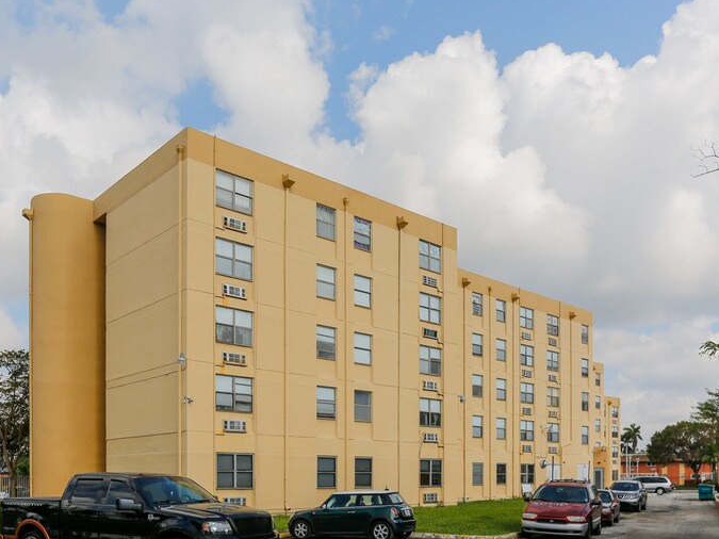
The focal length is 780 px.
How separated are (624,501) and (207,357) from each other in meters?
26.2

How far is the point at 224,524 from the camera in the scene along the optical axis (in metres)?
12.5

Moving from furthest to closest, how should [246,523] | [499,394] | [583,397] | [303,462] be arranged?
[583,397] → [499,394] → [303,462] → [246,523]

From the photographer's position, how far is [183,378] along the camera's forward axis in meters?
27.1

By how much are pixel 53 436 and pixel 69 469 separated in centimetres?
154

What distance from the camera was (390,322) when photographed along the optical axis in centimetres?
3673

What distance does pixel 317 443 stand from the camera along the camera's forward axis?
31830mm

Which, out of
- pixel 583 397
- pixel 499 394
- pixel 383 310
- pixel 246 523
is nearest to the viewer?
pixel 246 523

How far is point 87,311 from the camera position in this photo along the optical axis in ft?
110

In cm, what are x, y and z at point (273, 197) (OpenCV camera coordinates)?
(-349, -288, 3159)

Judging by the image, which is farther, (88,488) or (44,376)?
(44,376)

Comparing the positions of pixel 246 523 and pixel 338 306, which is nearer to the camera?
pixel 246 523

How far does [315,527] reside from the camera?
73.4 ft

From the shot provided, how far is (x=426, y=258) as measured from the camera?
4022 centimetres

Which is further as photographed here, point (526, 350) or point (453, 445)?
point (526, 350)

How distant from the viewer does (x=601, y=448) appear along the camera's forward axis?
67.9 metres

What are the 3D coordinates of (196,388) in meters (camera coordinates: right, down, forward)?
(-5.78, 4.21, 27.29)

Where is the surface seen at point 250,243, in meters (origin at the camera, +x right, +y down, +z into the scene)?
(-4.24, -1.01, 30.36)

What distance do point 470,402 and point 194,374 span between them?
23.5 metres

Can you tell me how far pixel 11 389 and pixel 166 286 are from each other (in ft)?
81.7

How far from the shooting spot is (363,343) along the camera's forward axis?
35232 mm

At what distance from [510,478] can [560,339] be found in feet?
47.4

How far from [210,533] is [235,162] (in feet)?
65.6
